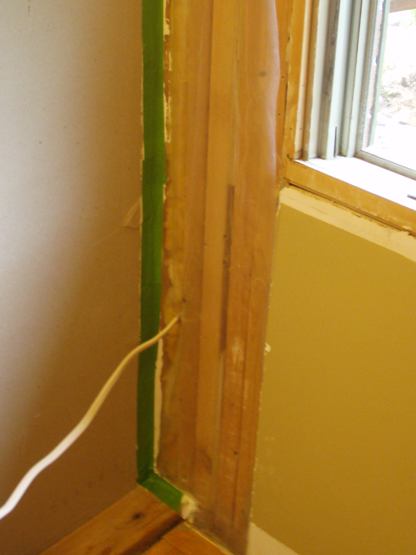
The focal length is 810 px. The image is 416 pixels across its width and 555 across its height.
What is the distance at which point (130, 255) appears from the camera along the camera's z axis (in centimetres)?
181

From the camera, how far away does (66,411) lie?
1.81m

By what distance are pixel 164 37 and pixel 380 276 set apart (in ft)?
2.14

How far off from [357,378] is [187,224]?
48cm

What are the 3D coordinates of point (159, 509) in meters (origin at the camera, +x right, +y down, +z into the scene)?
(-0.12, 0.57, 2.07)

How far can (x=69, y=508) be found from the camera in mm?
1936

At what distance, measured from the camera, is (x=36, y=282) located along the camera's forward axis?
63.9 inches

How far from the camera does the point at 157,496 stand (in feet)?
6.91

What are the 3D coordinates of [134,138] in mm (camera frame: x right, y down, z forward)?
(-157, -294, 1701)

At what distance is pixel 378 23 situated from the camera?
145cm

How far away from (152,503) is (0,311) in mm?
759

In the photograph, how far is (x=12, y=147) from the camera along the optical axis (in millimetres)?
1471

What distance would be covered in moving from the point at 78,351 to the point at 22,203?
0.40 m

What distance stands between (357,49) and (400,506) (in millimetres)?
860

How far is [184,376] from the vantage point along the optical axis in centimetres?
192

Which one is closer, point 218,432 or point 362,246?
point 362,246

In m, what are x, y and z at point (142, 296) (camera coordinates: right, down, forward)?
(-0.15, 0.04, 1.88)

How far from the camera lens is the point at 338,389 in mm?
1603

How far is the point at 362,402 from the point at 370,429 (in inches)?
2.1

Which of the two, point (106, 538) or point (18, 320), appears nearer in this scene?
point (18, 320)

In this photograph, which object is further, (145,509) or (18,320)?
(145,509)
